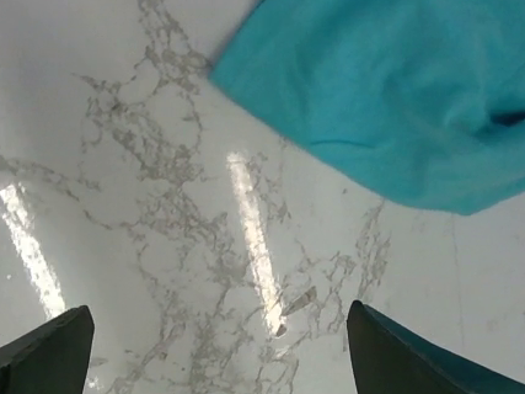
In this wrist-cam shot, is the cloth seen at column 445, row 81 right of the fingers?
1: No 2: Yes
2: Yes
